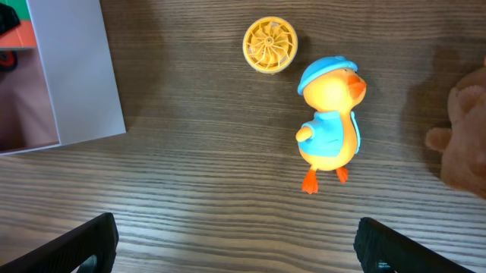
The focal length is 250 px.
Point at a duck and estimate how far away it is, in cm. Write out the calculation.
Position in the image: (331, 88)
Edge pixels: (328, 171), (333, 56)
Apparent size = √((333 - 328)² + (171 - 56)²) = 115 px
Physical size ≈ 10.1 cm
Depth = focal length × physical size / apparent size = 250 × 10.1 / 115 = 22.0 cm
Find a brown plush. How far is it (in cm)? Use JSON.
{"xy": [459, 141], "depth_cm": 20.7}
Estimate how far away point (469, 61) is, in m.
0.23
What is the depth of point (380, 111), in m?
0.25
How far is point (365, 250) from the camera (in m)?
0.09
